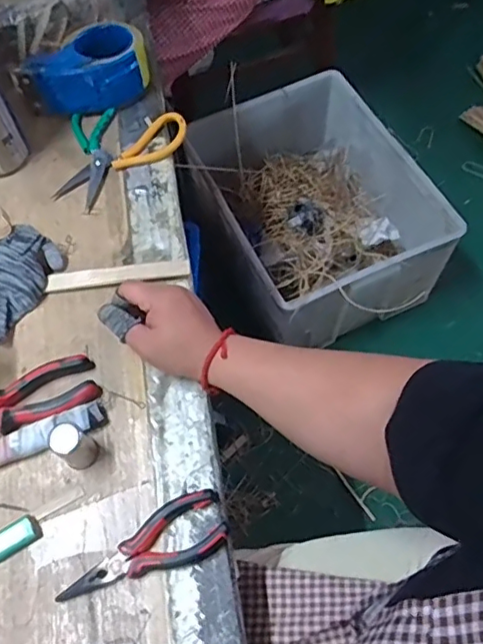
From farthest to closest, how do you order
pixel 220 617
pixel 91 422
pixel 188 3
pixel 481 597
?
pixel 188 3, pixel 91 422, pixel 220 617, pixel 481 597

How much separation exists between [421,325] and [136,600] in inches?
42.15

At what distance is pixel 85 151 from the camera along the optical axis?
0.711 metres

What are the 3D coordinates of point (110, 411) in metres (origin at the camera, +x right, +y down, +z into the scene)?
(-0.131, 0.090, 0.555)

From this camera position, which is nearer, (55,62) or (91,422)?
(91,422)

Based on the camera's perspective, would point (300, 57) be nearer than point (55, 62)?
No

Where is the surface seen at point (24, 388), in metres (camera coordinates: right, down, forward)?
(-0.217, 0.067, 0.552)

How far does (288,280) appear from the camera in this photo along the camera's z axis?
3.584ft

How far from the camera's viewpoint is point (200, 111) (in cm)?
130.3

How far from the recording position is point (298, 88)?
4.044 ft

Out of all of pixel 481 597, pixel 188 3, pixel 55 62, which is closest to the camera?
pixel 481 597

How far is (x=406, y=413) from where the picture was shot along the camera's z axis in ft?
1.397

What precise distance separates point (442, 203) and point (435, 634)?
94.8cm

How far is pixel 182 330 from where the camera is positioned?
532 mm

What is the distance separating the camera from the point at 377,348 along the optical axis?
1.360 meters

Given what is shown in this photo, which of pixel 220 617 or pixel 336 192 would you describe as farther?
pixel 336 192

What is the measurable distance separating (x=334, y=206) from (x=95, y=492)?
2.814 ft

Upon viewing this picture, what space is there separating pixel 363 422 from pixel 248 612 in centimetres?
23.8

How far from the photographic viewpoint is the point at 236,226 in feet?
3.699

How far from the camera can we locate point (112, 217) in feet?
2.177

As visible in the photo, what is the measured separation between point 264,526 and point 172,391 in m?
0.633

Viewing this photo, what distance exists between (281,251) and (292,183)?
0.622ft

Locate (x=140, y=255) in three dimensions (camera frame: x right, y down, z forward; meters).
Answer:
(-0.115, -0.076, 0.639)
